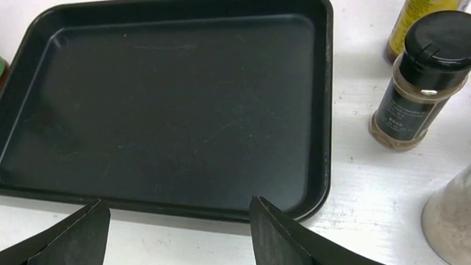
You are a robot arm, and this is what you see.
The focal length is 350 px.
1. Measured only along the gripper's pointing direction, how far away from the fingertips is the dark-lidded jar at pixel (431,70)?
8.2 centimetres
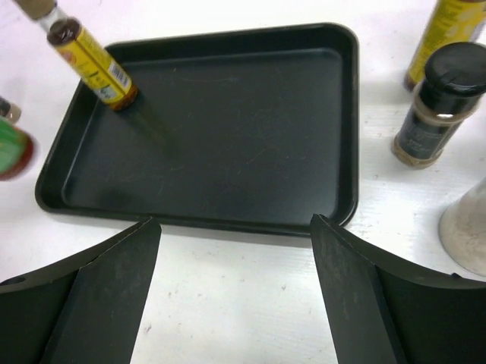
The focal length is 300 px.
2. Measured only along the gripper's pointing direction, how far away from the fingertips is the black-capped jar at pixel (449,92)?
7.8 centimetres
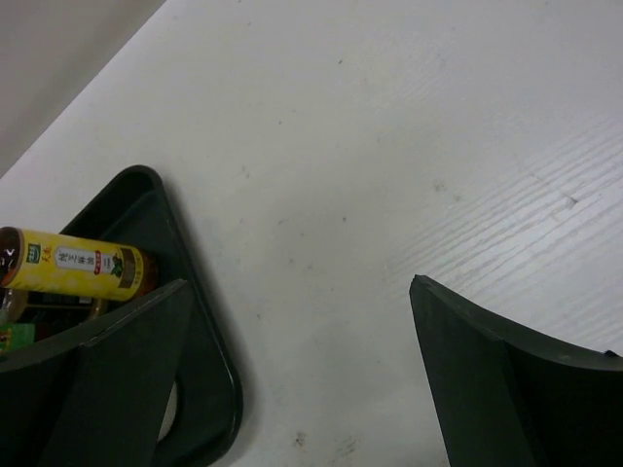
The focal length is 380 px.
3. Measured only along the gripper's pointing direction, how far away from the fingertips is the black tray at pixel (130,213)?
15.8 centimetres
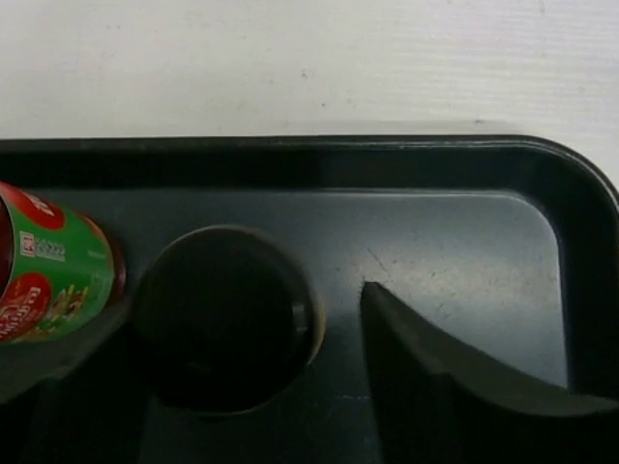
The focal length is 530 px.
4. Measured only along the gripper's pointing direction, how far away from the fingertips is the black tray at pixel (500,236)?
5.1 centimetres
